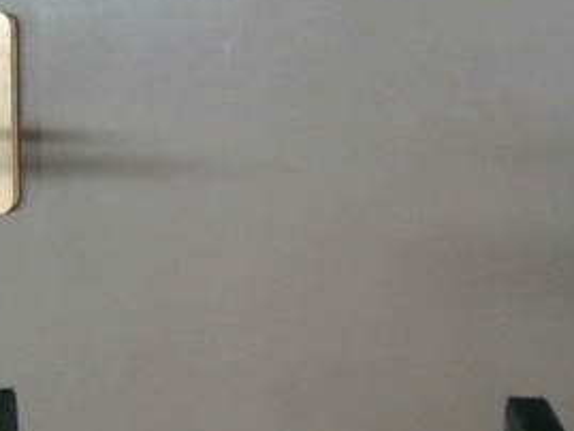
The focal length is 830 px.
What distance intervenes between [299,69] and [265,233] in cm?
13.3

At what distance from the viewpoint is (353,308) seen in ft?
2.200

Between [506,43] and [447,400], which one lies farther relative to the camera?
[447,400]

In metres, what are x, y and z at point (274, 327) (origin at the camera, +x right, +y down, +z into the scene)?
(-0.010, 0.089, 0.678)

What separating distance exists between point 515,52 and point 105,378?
0.420 m

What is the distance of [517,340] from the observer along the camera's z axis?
2.189ft

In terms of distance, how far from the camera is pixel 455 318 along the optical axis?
66.7 cm

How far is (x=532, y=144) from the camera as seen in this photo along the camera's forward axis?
2.076 feet

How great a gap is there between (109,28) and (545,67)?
1.106 feet

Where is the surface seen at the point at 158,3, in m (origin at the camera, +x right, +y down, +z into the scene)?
(-0.099, -0.164, 0.628)

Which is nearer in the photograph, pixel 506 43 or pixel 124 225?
pixel 506 43

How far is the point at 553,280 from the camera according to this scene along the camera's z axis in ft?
2.148

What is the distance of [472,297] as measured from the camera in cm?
66.2

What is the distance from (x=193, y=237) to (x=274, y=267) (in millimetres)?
69

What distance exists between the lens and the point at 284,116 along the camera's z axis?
25.23 inches

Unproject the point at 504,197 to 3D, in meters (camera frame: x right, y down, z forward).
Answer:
(0.170, -0.015, 0.643)

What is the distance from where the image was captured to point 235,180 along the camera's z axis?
2.147 ft

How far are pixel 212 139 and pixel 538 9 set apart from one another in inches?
10.64

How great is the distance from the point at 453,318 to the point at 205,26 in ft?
0.991

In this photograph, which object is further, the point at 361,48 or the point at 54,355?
the point at 54,355

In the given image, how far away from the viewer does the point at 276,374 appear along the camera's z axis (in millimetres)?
687
